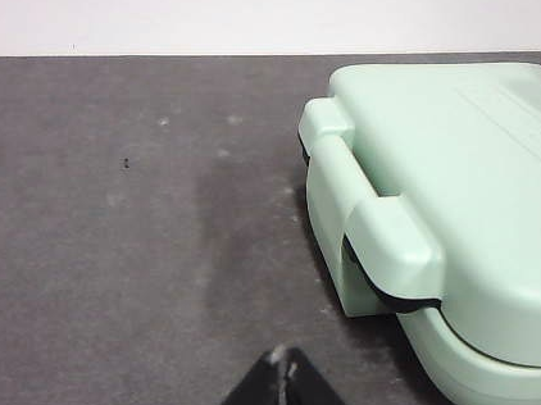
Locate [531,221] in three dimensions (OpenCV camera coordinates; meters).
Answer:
(0.105, 0.008, 0.232)

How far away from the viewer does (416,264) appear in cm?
22.5

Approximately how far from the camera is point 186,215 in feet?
1.29

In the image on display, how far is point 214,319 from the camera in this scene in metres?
0.31

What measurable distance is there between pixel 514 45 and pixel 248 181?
0.50 meters

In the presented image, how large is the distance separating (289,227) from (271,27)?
386mm

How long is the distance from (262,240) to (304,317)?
76mm

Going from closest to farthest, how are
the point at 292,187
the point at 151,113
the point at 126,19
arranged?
the point at 292,187, the point at 151,113, the point at 126,19

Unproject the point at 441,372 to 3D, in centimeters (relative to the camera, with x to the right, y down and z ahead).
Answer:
(6.9, 6.9, 23.1)

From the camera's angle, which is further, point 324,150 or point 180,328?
point 324,150

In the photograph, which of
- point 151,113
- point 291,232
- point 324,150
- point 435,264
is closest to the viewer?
point 435,264

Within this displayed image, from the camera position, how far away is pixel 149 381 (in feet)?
0.89

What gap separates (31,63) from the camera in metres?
0.66

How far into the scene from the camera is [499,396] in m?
0.22

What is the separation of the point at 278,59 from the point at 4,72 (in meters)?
0.30

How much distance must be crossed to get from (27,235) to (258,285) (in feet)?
0.50

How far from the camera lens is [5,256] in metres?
0.35

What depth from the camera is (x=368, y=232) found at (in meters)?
0.25

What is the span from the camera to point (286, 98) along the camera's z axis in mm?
589

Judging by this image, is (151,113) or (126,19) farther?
(126,19)

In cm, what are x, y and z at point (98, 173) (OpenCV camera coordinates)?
(-12.9, -2.1, 44.1)

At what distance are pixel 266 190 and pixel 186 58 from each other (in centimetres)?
32.7

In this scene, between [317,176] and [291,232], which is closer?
[317,176]
